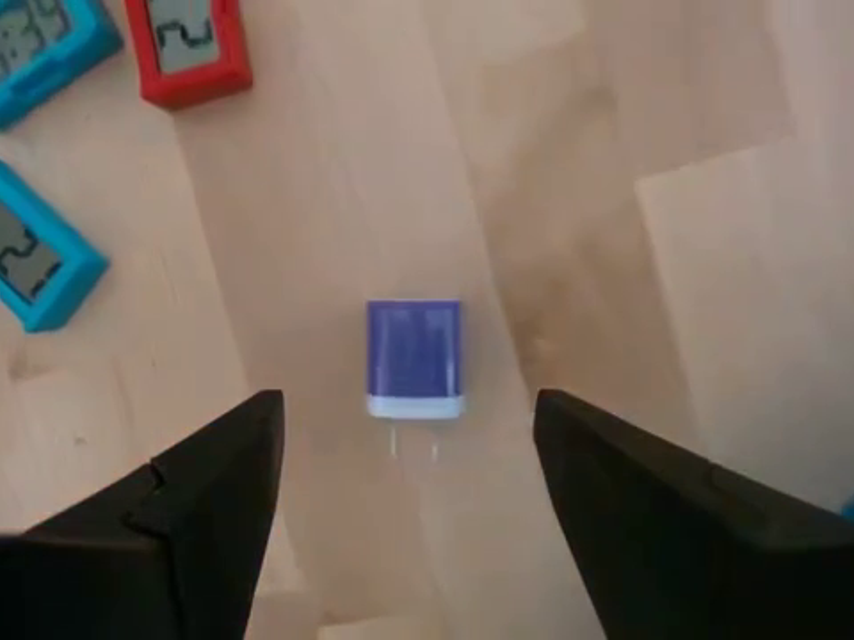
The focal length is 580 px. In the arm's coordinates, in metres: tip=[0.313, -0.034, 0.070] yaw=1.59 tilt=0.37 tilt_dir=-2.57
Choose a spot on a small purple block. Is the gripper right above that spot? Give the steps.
Small purple block: at (415, 352)
Going straight down, the gripper lands at: (442, 371)
Offset right in the picture ≈ -0.008 m
Offset up in the picture ≈ 0.005 m
Picture right, in the arm's axes = (cos(yaw), sin(yaw)) = (cos(1.59), sin(1.59)) = (-0.019, 1.000)
Picture up, in the arm's axes = (-sin(yaw), cos(yaw)) = (-1.000, -0.019)
Move = offset right * picture right + offset up * picture up = -0.008 * (-0.019, 1.000) + 0.005 * (-1.000, -0.019) = (-0.005, -0.008) m
Goal = tip + move = (0.313, -0.034) + (-0.005, -0.008) = (0.308, -0.042) m
Length of the move = sqrt((-0.005)^2 + (-0.008)^2) = 0.009 m
Lined up (within 0.02 m)? 0.009 < 0.02, so yes
